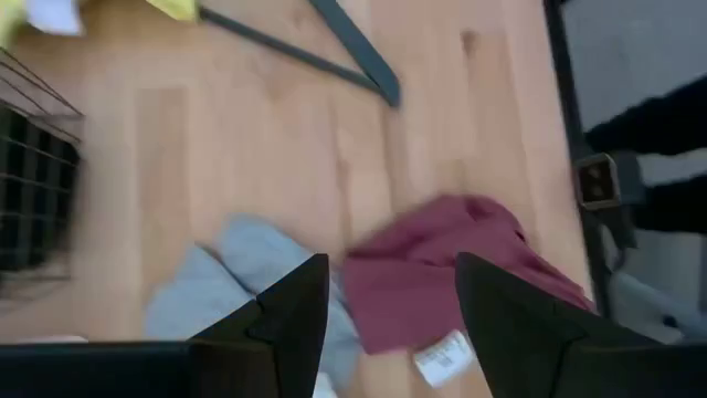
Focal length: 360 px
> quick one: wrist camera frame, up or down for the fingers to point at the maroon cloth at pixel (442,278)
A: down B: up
A
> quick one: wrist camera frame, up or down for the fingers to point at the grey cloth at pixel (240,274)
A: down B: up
A
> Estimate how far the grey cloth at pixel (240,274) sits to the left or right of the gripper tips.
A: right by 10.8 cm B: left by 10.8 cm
B
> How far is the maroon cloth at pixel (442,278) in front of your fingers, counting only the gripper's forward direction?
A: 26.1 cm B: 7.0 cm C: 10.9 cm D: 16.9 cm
D
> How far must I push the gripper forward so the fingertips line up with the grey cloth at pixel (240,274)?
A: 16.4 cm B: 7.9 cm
A
